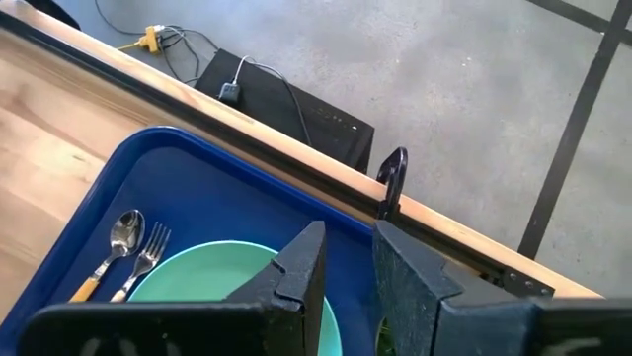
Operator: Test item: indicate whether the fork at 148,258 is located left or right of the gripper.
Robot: left
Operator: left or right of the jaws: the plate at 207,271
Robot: left
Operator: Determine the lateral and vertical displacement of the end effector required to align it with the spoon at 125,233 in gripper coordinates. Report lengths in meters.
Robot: left 0.250 m / down 0.143 m
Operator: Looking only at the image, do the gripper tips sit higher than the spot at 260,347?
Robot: yes
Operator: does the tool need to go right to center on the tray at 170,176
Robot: no
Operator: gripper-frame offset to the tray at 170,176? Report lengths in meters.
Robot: left 0.207 m / down 0.087 m / forward 0.292 m
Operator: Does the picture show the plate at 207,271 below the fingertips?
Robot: yes
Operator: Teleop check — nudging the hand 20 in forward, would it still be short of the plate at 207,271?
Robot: no
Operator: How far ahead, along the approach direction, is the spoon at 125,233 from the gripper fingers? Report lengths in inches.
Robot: 9.6 in
